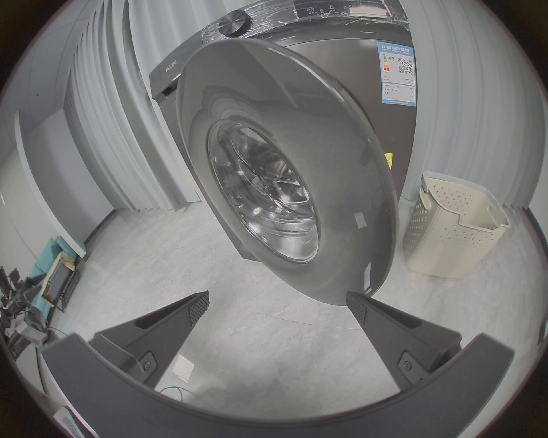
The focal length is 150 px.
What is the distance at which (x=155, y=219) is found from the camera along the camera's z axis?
1432 millimetres

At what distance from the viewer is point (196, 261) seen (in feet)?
2.713

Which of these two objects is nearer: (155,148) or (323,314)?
(323,314)

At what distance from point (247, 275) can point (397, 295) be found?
0.664 m

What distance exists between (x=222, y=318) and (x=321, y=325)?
410 mm

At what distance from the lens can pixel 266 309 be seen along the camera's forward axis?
54.3cm

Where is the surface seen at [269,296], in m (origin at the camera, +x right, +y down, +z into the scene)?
(-0.019, 0.332, 0.583)

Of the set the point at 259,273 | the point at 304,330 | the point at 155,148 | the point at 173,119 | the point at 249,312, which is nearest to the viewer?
the point at 173,119

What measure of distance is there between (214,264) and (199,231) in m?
0.386

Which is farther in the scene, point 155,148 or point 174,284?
point 155,148

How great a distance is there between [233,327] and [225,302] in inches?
4.91

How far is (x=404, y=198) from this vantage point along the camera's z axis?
0.795 metres

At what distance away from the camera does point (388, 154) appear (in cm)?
23.2

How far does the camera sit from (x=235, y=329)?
0.500m

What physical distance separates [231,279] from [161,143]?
1149mm

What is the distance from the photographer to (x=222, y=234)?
0.962 meters

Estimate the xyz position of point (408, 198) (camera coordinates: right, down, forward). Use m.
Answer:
(0.894, -0.133, 0.774)

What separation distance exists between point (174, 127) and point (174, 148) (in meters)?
0.876

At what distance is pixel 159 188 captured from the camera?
1145 mm

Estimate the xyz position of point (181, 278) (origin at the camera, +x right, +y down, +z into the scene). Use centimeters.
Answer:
(-54.0, 35.1, 74.8)

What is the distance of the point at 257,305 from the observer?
563 millimetres

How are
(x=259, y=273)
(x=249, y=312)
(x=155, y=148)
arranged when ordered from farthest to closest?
(x=155, y=148)
(x=259, y=273)
(x=249, y=312)
